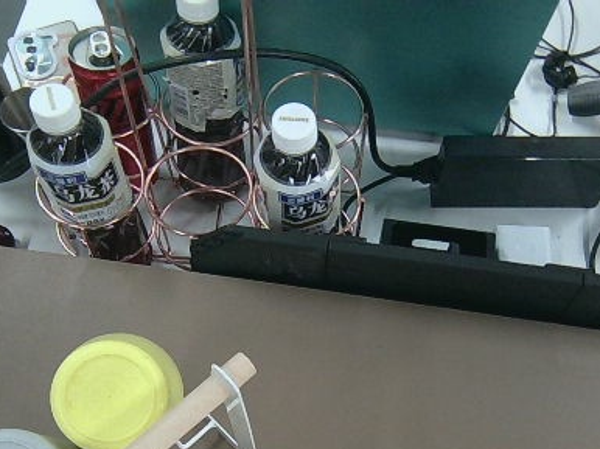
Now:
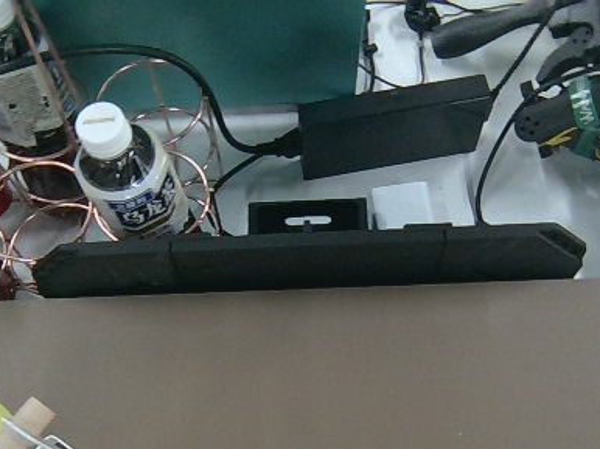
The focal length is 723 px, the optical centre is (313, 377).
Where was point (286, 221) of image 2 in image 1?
[414, 242]
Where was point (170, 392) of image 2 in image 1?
[300, 377]
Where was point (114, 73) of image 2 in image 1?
[284, 78]
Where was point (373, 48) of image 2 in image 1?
[511, 95]
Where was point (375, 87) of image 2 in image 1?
[508, 132]
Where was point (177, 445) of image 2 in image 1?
[301, 427]
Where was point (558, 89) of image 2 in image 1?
out of view
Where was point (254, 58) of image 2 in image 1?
[413, 87]
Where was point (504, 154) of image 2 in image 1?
out of view
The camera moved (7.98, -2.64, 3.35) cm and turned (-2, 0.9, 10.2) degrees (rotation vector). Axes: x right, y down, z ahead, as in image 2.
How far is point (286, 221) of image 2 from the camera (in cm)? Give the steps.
Match in image 1: (414, 242)
Lens distortion: small
Without the rotation = (414, 242) rotated by (2, -0.9, -10.2) degrees = (375, 201)
Parallax in x = 375 - 286 = 89 px
Pixels from centre = 375 - 313 = 62 px
Depth = (focal length * move right - pixels from centre * move ahead) / parallax = (723 * 7.98 - 62 * 3.35) / 89 = (5769.54 - 207.7) / 89 = 5561.84 / 89 = 62.5 cm
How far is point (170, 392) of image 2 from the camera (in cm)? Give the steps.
Match in image 1: (300, 377)
Lens distortion: small
Without the rotation = (300, 377) rotated by (2, -0.9, -10.2) degrees = (287, 355)
Parallax in x = 287 - 170 = 117 px
Pixels from centre = 287 - 313 = -26 px
Depth = (focal length * move right - pixels from centre * move ahead) / parallax = (723 * 7.98 - (-26) * 3.35) / 117 = (5769.54 - (-87.1)) / 117 = 5856.64 / 117 = 50.1 cm
